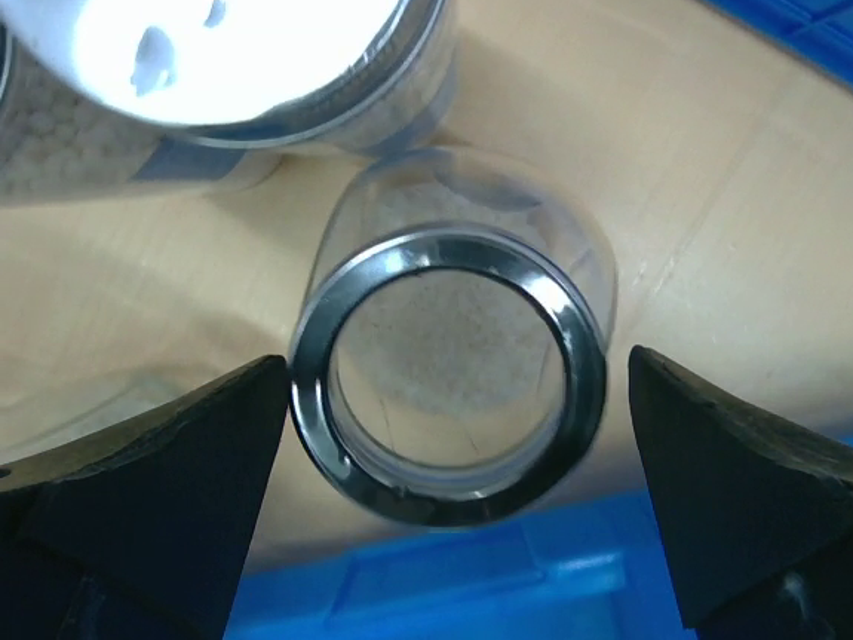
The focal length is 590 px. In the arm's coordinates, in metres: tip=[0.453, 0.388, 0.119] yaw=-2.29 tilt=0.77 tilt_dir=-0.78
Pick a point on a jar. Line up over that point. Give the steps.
Jar: at (456, 327)
Where the gripper would land: (452, 315)
Error right in the image ≈ 0.002 m
Error up in the image ≈ -0.005 m
Image right, in the arm's axes = (cos(yaw), sin(yaw)) = (cos(-2.29), sin(-2.29)) = (-0.659, -0.752)
Image up, in the arm's axes = (-sin(yaw), cos(yaw)) = (0.752, -0.659)
Move = error right · image right + error up · image up = 0.002 · (-0.659, -0.752) + (-0.005) · (0.752, -0.659) = (-0.005, 0.002) m
Target = tip + move = (0.453, 0.388) + (-0.005, 0.002) = (0.448, 0.390) m
Length of the move = √((-0.005)² + 0.002²) = 0.005 m
Lined up already (within 0.02 m)? 0.005 < 0.02, so yes
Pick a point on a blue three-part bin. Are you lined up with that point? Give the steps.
Blue three-part bin: at (579, 572)
Where the gripper would land: (452, 315)
Error right in the image ≈ 0.040 m
Error up in the image ≈ -0.077 m
Image right, in the arm's axes = (cos(yaw), sin(yaw)) = (cos(-2.29), sin(-2.29)) = (-0.659, -0.752)
Image up, in the arm's axes = (-sin(yaw), cos(yaw)) = (0.752, -0.659)
Move = error right · image right + error up · image up = 0.040 · (-0.659, -0.752) + (-0.077) · (0.752, -0.659) = (-0.084, 0.021) m
Target = tip + move = (0.453, 0.388) + (-0.084, 0.021) = (0.369, 0.409) m
Length of the move = √((-0.084)² + 0.021²) = 0.087 m
Lined up (within 0.02 m)? 0.087 ≥ 0.02, so no
